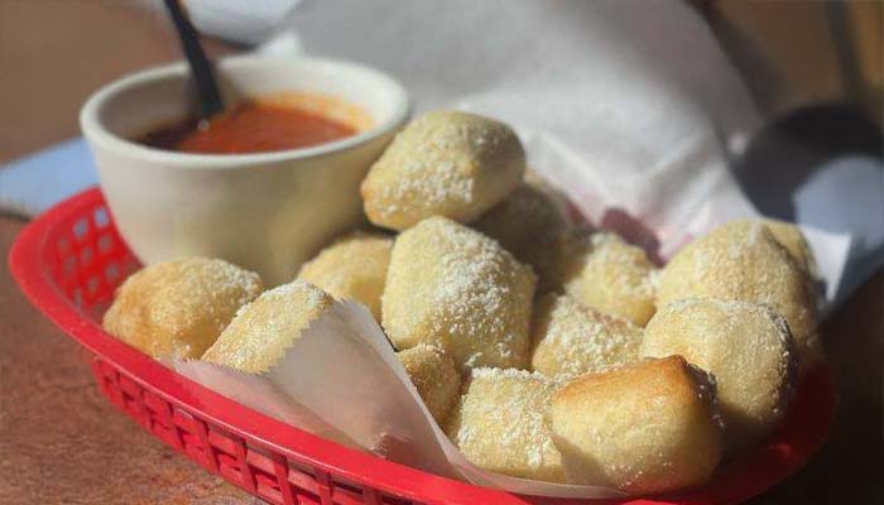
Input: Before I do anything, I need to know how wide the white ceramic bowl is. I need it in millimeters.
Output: Around 85 mm
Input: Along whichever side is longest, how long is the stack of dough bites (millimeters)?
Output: Around 185 mm
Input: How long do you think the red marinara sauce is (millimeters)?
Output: Around 70 mm
